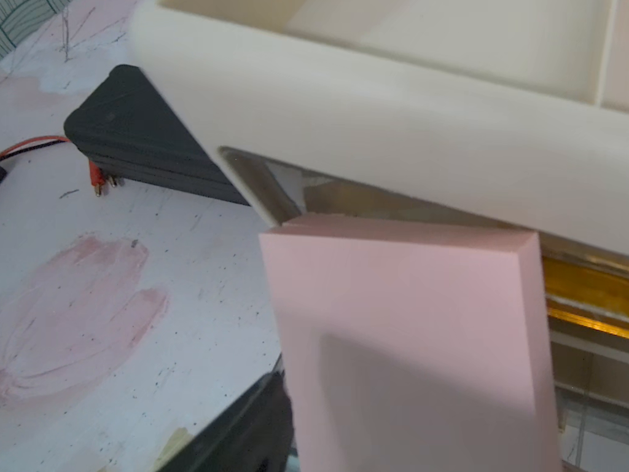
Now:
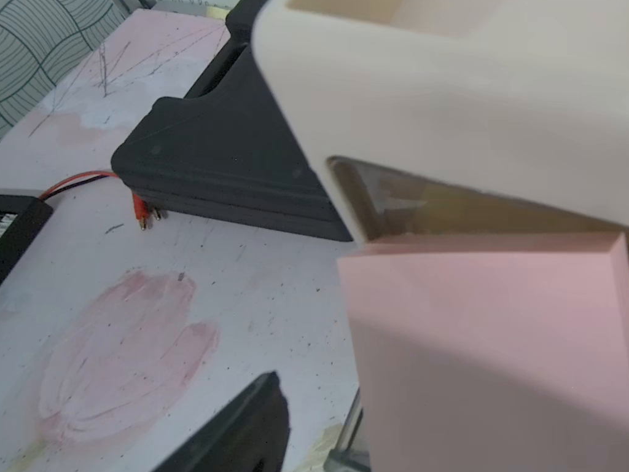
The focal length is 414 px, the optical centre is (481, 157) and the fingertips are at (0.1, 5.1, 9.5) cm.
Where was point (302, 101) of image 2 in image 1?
[185, 96]
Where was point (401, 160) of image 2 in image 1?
[286, 153]
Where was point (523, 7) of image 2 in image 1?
out of view
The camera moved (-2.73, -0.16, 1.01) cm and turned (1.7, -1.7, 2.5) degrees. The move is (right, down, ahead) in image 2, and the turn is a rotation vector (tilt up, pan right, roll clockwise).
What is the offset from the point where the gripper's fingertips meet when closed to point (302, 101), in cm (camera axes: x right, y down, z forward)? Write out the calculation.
Match in image 1: (185, 96)
Lens distortion: small
Without the rotation = (185, 96) rotated by (-1.7, 1.7, -2.5) degrees = (202, 122)
Disparity in x = 202 - 302 = -100 px
Pixels from centre = 202 - 481 = -279 px
Depth = (focal length * move right - pixels from centre * move ahead) / disparity = (414 * (-2.73) - (-279) * 1.01) / (-100) = (-1130.22 - (-281.79)) / (-100) = -848.43 / (-100) = 8.5 cm
Right of the camera = (x - centre x) * depth / focal length = (302 - 481) * 8.5 / 414 = -3.7 cm
Down from the camera = (y - centre y) * depth / focal length = (101 - 157) * 8.5 / 414 = -1.1 cm
From the fingertips = (right, down, depth) - fingertips = (-3.7, -1.1, 8.5) - (0.1, 5.1, 9.5) = (-3.8, -6.2, -1.0) cm
Would the fingertips close on that exact spot? no
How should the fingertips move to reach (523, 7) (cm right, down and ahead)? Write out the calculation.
Match in image 1: out of view, so can't triangulate
Depth by eye ~ 11.4 cm
Right of the camera ~ 1.1 cm
Down from the camera ~ -3.8 cm
From the fingertips = (right, down, depth) - fingertips = (1.1, -3.8, 11.4) - (0.1, 5.1, 9.5) = (1.0, -8.9, 1.9) cm
Would the fingertips close on that exact spot? no
